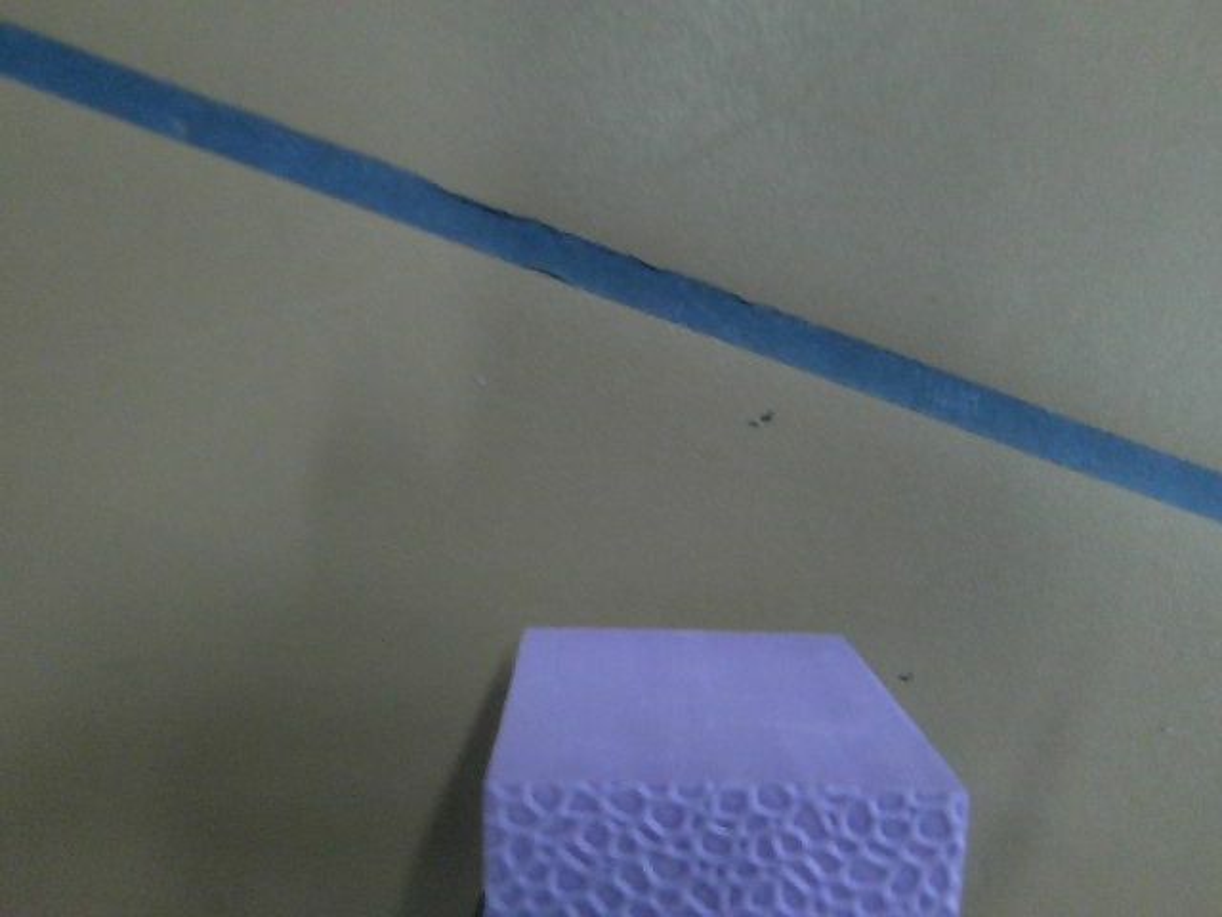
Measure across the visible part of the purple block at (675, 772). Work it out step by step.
Real size ≈ 6.5 cm
Edges: (487, 772), (951, 772)
Size in pixels = 951 - 487 = 464 px
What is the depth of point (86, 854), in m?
0.182
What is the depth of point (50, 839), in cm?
18.1
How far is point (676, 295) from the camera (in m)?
0.178
